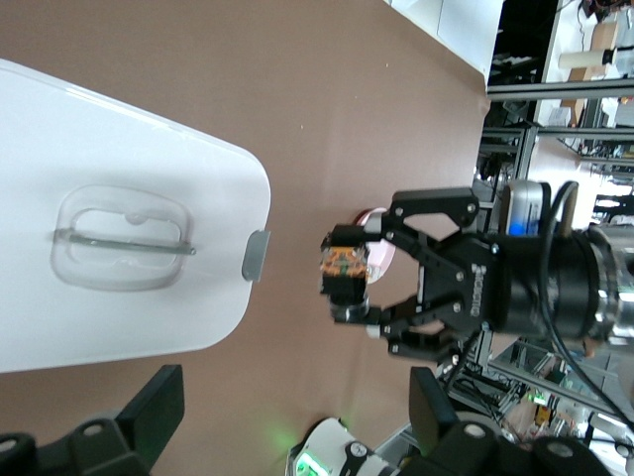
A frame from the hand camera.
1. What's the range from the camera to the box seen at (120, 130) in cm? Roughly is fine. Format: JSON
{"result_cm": 33}
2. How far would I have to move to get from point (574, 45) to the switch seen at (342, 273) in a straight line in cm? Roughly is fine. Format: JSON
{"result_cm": 224}
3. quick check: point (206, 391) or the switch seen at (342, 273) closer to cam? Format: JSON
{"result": "switch seen at (342, 273)"}
